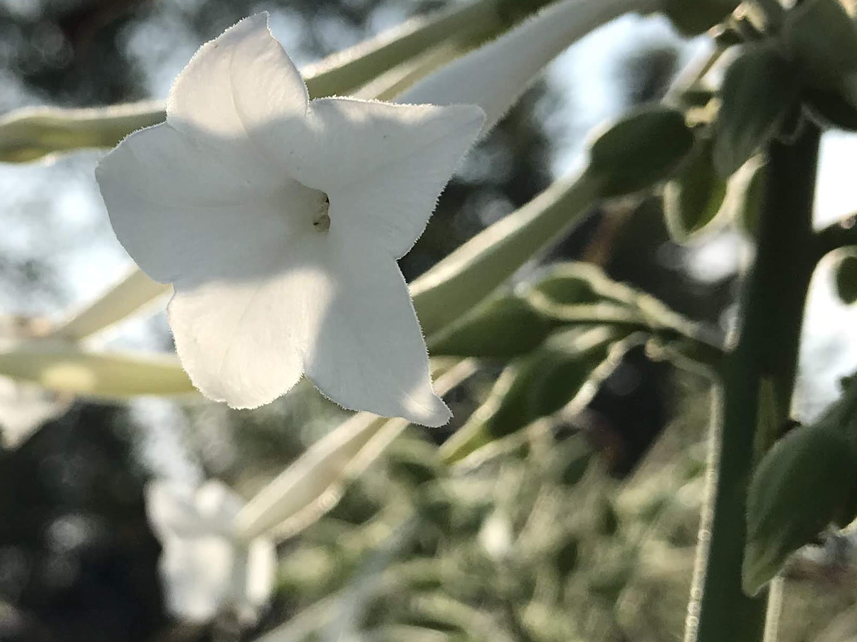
Compare the depth of point (691, 3) and point (226, 346); which is closer to the camera? point (226, 346)
how far is it the flower petal at (200, 205) to the white star-shaped flower at (287, 229)
Measure in cm. Number only. 1.3
distance from camera to the white star-shaped flower at (287, 229) (cm)? Number only. 24.7
Tell me the distance from the viewpoint to point (754, 394). Measure in cm. Number only. 25.5
Find the distance between the flower petal at (200, 205) and the camera. Measure in cm. Number only. 24.0
What's the range from the camera to point (534, 394) (cm)? Number only. 27.2
